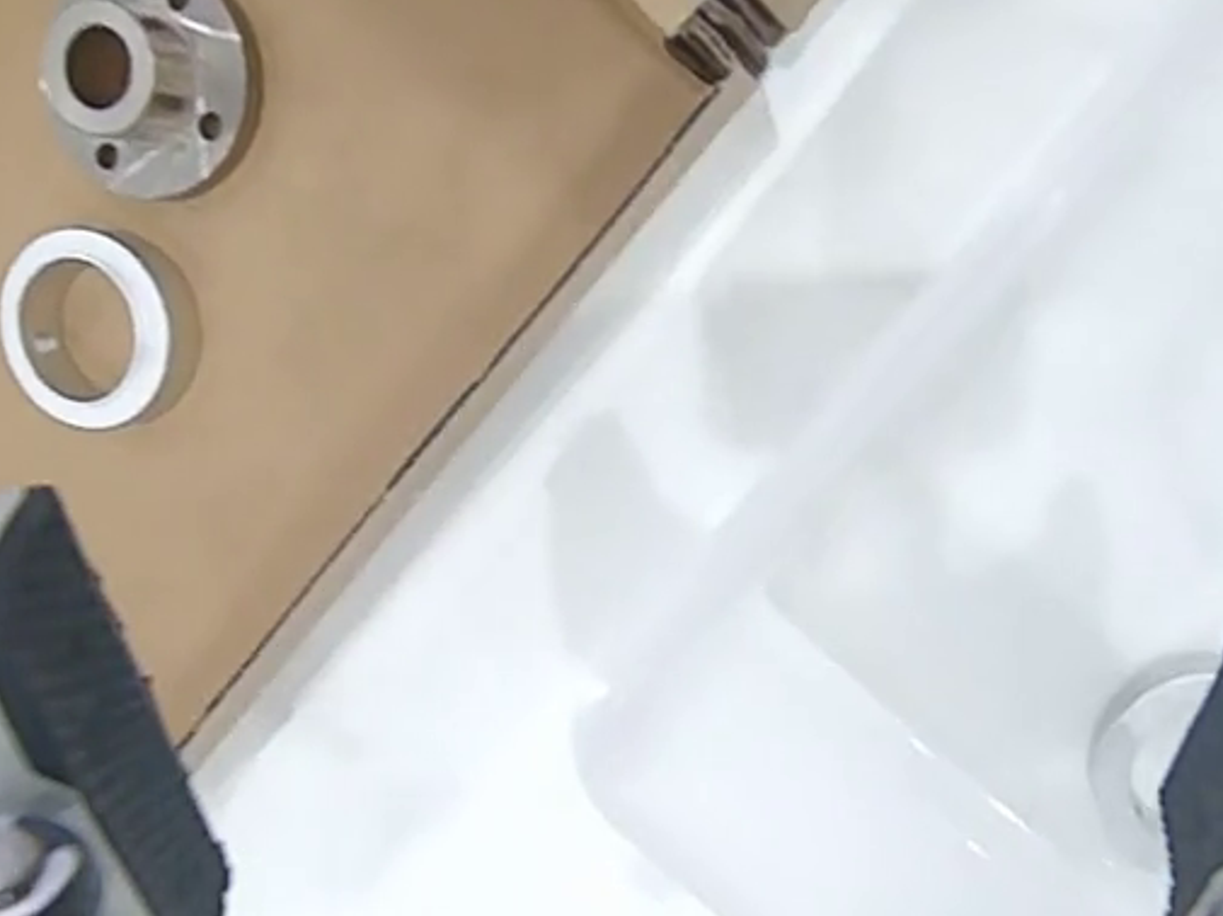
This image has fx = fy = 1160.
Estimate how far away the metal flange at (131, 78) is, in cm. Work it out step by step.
Actual size ≈ 4.8 cm
Opposite edges: (42, 78), (255, 78)
Apparent size = 255 - 42 = 213 px
Depth = focal length · actual size / apparent size = 1160 · 4.8 / 213 = 26.1 cm
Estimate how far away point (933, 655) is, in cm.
26.3
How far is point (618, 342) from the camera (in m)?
0.266
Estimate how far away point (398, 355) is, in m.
0.278
